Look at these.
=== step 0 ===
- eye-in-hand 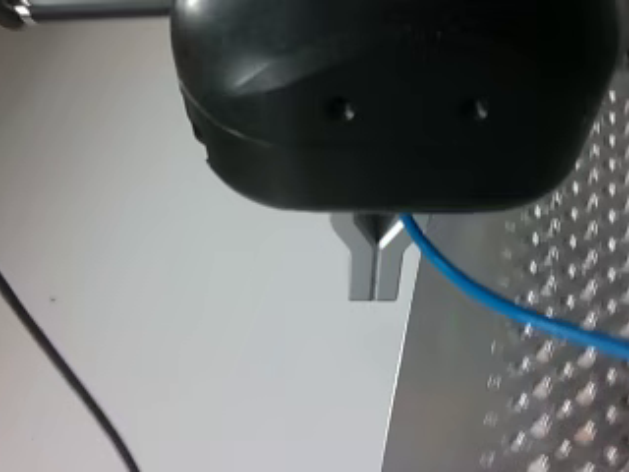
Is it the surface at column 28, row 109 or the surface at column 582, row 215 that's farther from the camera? surface at column 28, row 109
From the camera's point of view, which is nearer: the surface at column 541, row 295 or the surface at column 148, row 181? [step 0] surface at column 541, row 295
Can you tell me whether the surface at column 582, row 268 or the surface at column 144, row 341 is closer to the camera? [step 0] surface at column 582, row 268
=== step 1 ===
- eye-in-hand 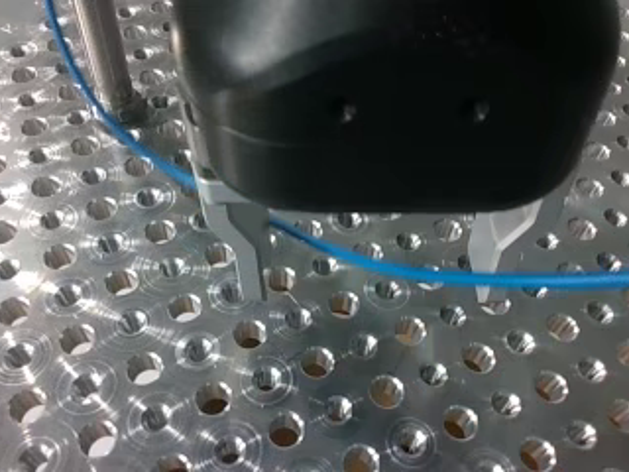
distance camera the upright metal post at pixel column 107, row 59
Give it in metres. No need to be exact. 0.19
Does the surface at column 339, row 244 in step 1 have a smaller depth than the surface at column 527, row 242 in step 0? Yep.
